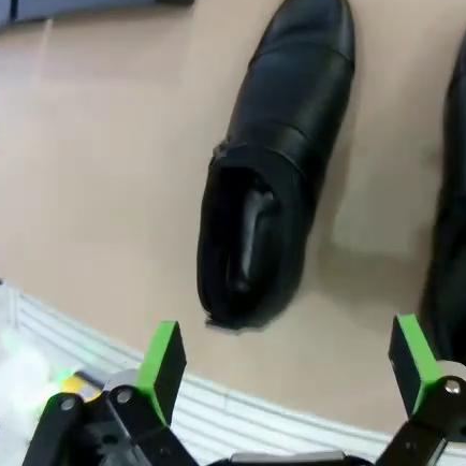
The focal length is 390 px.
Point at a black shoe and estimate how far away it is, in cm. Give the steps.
Location: (318, 47)
Edges: (224, 139), (326, 167)
Size in the image = sqrt((326 - 224)^2 + (167 - 139)^2) = 106 px
Actual size ≈ 7.1 cm
Distance from the camera = focal length * actual size / size in the image = 390 * 7.1 / 106 = 26.1 cm
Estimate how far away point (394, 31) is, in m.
0.287
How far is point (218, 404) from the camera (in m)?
0.524
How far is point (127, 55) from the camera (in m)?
0.361
